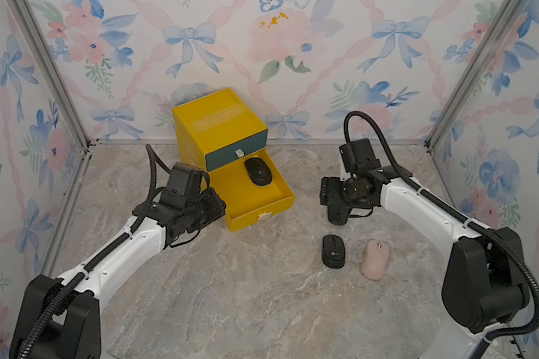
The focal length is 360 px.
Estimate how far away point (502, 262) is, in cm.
52.1
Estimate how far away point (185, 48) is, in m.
1.01
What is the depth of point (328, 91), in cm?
112.7
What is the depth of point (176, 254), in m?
0.97
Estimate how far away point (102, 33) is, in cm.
97.3
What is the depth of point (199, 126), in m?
0.96
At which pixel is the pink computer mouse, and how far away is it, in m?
(374, 260), 0.942 m
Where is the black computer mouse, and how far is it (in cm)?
(334, 246), 96.7 cm
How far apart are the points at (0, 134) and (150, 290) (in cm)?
50.8
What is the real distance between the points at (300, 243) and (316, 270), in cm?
8.6
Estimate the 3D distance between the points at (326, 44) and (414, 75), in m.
0.29
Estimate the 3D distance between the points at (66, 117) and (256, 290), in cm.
78.0
